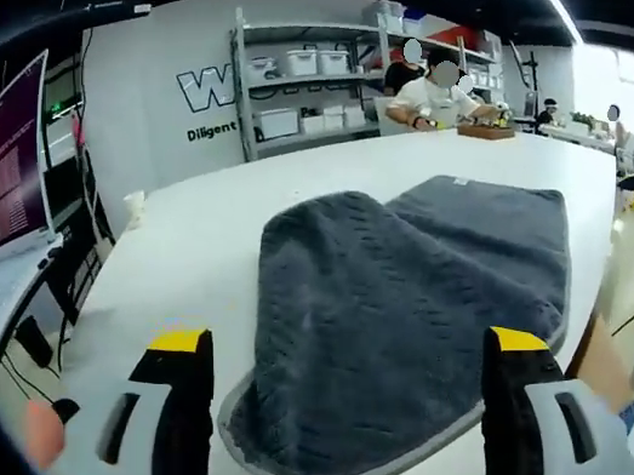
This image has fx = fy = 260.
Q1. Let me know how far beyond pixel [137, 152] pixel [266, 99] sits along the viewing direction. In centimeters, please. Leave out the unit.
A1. 46

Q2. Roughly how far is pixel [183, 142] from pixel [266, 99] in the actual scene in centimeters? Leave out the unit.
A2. 99

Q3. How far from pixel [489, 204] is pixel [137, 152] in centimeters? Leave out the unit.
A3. 277

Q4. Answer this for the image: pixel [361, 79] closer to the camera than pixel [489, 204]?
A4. no

